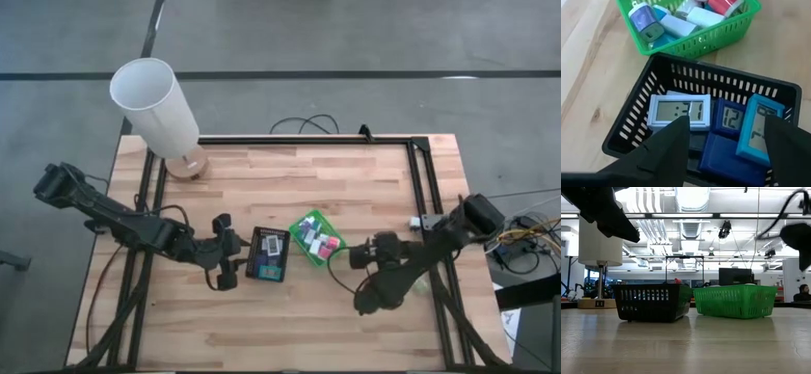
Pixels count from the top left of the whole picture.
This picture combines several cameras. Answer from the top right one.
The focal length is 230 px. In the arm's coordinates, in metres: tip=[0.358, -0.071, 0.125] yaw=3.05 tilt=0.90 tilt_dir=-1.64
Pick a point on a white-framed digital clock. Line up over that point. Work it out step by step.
White-framed digital clock: at (680, 110)
Going straight down, the gripper lands at: (723, 171)
Gap right in the image ≈ -0.042 m
Gap up in the image ≈ 0.060 m
Image right, in the arm's axes = (cos(yaw), sin(yaw)) = (cos(3.05), sin(3.05)) = (-0.996, 0.091)
Image up, in the arm's axes = (-sin(yaw), cos(yaw)) = (-0.091, -0.996)
Move = gap right × image right + gap up × image up = -0.042 × (-0.996, 0.091) + 0.060 × (-0.091, -0.996) = (0.036, -0.064) m
Target = tip + move = (0.358, -0.071) + (0.036, -0.064) = (0.394, -0.135) m
Length of the move = √(0.036² + (-0.064)²) = 0.073 m
Lined up already (within 0.02 m)? 0.073 ≥ 0.02, so no
